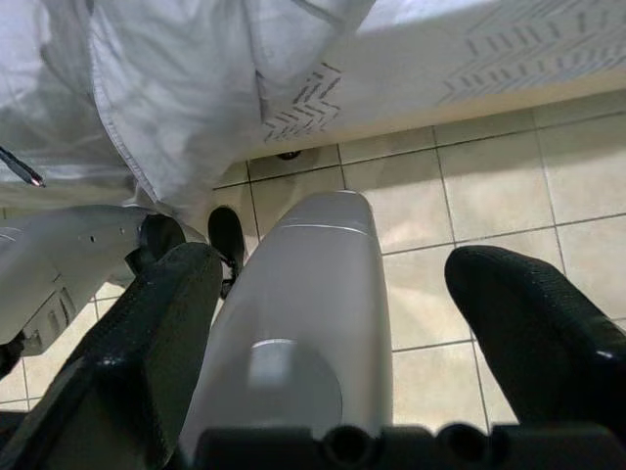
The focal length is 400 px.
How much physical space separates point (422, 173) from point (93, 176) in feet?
1.739

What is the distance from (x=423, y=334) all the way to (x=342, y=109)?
45.7 cm

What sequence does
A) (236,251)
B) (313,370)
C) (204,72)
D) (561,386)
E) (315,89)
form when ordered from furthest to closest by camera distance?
1. (236,251)
2. (315,89)
3. (204,72)
4. (313,370)
5. (561,386)

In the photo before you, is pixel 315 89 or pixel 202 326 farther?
pixel 315 89

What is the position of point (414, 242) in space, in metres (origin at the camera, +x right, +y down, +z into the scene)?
(0.184, 0.018, 0.728)

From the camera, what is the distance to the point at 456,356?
0.722m

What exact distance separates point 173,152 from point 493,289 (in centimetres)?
31.0

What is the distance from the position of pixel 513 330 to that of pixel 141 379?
6.9cm

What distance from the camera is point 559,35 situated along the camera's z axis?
1.293 ft

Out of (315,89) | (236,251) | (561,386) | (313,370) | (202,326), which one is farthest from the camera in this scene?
(236,251)

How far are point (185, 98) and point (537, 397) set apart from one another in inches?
11.93

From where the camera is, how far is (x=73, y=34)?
0.984 ft

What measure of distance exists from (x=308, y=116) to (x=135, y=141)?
0.664 ft

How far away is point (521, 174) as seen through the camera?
2.362 feet

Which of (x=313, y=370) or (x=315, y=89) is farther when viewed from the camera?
(x=315, y=89)

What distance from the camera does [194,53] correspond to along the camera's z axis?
0.936ft

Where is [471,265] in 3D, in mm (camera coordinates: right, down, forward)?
(39, 8, 98)

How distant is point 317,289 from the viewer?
0.545 feet

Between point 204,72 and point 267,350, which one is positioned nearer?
point 267,350

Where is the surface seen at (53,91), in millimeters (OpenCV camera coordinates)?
(-218, -118, 330)

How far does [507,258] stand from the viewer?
0.087 metres

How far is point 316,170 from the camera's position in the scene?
2.397 ft

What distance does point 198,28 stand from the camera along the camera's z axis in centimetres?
27.7
